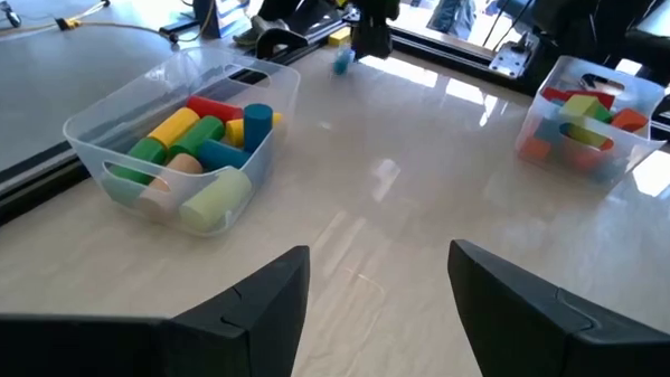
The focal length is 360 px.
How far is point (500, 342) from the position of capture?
0.07 metres

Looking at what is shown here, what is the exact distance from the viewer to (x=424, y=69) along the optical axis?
24.93 inches

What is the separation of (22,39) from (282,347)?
3.17 metres

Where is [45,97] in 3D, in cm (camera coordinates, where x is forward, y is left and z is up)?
(190.8, 154.2, 48.2)

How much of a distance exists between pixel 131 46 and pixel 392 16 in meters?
2.53

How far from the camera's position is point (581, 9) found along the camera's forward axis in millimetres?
527

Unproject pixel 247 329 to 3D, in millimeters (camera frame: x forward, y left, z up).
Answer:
(56, 14, -22)

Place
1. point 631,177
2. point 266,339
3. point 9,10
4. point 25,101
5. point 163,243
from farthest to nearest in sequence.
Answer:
point 9,10 > point 25,101 > point 631,177 > point 163,243 > point 266,339

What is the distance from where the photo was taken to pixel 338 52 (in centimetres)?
63.3

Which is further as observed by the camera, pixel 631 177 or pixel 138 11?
pixel 138 11

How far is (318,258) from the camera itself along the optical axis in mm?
317

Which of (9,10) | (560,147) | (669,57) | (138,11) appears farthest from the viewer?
(138,11)

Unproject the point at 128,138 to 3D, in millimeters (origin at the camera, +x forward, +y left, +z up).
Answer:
(366, 211, 51)

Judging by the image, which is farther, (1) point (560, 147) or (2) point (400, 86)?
(2) point (400, 86)

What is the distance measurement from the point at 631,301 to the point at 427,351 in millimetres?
208

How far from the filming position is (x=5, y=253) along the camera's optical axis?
28.3 centimetres

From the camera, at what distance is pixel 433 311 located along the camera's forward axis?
292 millimetres

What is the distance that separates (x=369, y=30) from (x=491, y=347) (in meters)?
0.49

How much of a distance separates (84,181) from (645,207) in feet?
2.03

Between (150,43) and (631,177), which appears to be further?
(150,43)

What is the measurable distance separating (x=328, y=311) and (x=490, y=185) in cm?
25.5

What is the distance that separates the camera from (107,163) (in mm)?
282

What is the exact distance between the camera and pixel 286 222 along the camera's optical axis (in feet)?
1.13
